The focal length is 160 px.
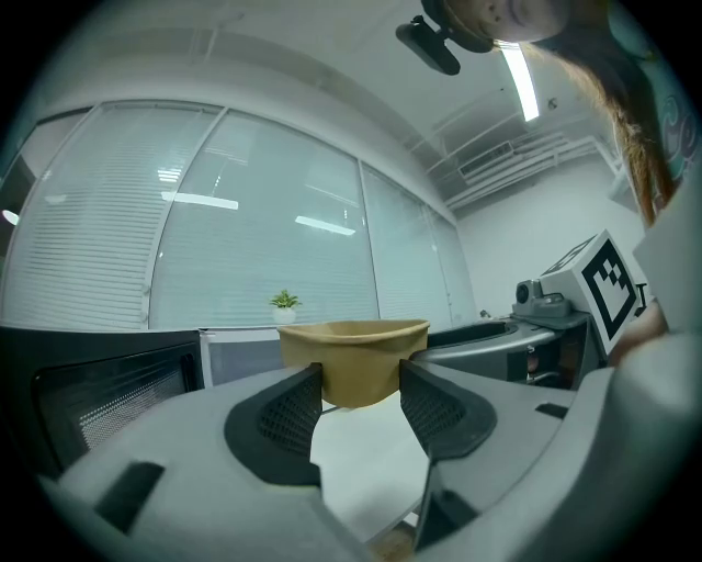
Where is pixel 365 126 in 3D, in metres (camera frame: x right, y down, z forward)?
(0.121, -1.828, 1.536)

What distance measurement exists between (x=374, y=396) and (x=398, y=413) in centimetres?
38.7

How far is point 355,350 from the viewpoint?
84 millimetres

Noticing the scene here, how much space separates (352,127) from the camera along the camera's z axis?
1352 mm

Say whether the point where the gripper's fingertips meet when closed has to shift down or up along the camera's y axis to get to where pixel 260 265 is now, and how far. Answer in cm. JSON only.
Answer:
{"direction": "up", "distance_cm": 12.3}

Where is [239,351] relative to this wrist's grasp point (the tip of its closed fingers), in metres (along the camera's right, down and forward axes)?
(-0.414, 0.193, 0.379)

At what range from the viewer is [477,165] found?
6.322ft

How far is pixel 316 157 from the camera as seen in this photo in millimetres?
974

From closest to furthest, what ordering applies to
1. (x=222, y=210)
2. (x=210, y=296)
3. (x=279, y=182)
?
(x=210, y=296), (x=222, y=210), (x=279, y=182)

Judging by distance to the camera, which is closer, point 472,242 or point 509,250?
point 509,250

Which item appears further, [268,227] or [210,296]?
[268,227]

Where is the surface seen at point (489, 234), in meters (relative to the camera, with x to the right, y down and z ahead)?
(2.218, -0.783, 2.255)

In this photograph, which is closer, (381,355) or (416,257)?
(381,355)

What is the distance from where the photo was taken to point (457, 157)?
2.140 metres

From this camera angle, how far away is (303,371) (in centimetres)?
8.1

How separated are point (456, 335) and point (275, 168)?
42.34 inches

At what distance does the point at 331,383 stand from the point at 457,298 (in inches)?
85.77

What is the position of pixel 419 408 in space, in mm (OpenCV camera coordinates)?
(33, 67, 71)

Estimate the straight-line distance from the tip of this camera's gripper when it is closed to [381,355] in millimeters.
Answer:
27

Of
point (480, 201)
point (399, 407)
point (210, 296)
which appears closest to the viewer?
point (399, 407)

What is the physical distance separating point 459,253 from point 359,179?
77.41 inches

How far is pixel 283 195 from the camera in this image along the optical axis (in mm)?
770

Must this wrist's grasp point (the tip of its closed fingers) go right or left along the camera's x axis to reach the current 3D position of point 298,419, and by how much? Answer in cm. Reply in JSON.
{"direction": "left", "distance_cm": 3.7}

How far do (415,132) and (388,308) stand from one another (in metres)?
2.546

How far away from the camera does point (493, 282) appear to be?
216.4 cm

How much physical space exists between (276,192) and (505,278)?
3015 millimetres

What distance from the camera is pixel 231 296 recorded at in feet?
1.794
